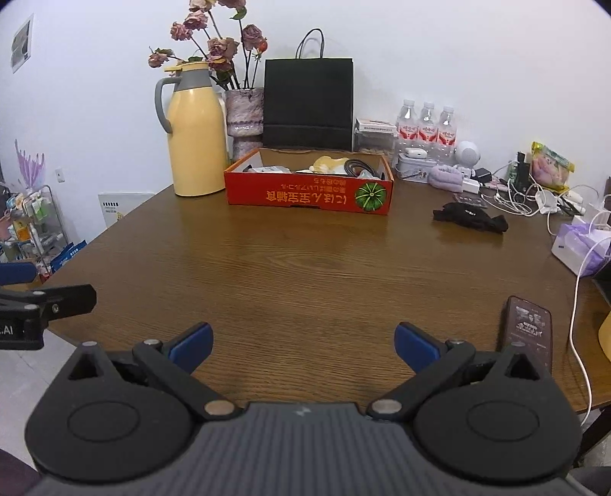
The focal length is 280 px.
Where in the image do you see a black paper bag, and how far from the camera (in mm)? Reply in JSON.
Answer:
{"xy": [307, 103], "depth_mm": 689}

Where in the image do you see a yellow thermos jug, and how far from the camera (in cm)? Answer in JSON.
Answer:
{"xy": [197, 134], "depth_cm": 53.3}

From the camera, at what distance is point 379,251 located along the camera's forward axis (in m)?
0.417

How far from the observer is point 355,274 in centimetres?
37.0

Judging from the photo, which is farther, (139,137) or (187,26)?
(139,137)

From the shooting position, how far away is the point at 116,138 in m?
0.965

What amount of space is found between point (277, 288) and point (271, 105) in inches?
23.32

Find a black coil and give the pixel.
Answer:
[359, 166]

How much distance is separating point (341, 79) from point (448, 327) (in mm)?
644

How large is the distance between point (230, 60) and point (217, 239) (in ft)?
1.685

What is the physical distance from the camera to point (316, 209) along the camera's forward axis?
0.535 m

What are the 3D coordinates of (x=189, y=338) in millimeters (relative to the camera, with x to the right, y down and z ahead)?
(-48, 33, 107)

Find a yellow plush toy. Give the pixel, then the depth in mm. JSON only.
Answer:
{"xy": [328, 163], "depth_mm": 650}

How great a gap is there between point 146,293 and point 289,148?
0.587 metres

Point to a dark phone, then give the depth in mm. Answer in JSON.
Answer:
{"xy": [529, 328], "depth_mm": 255}

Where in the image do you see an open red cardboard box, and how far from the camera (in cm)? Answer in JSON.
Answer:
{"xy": [309, 197], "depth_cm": 52.2}

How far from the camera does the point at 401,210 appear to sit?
0.545 meters

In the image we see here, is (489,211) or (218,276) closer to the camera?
(218,276)

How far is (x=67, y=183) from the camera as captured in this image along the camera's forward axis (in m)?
1.165

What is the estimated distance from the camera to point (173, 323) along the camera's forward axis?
29.2cm

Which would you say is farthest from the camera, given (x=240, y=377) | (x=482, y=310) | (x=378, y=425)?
(x=482, y=310)

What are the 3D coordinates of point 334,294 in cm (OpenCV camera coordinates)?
(3.4, 4.5, 33.7)

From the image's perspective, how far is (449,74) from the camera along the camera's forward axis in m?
0.630
